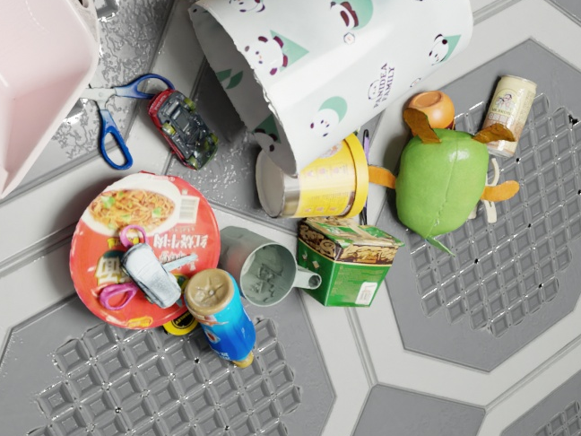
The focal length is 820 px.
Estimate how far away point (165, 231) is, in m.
0.968
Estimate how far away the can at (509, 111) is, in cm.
125.7
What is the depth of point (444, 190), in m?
1.113
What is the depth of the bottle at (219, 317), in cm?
105.6
